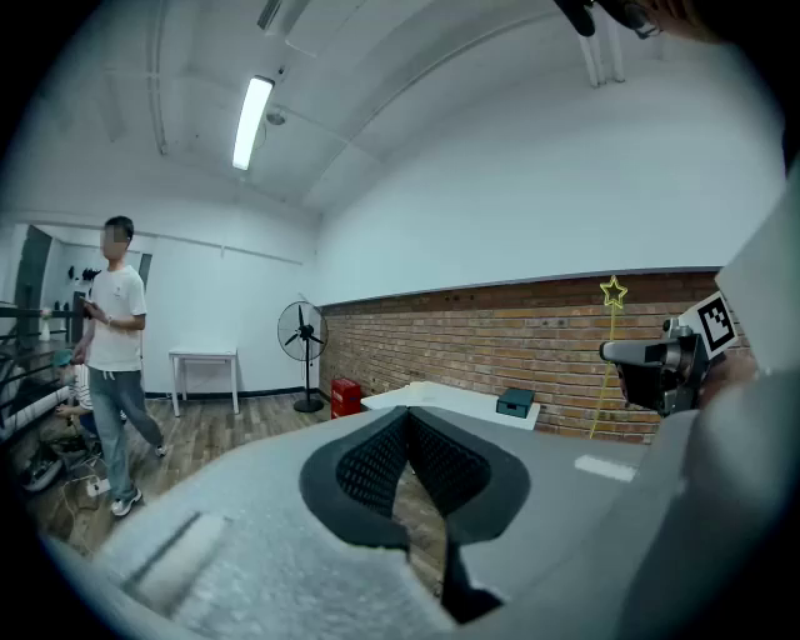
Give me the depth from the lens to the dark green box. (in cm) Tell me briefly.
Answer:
Approximately 76.0 centimeters.
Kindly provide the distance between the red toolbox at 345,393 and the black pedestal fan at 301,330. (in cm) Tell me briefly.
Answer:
Looks like 106.4 centimeters.
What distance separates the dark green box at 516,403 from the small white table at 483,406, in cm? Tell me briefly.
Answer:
19.6 centimeters or so.
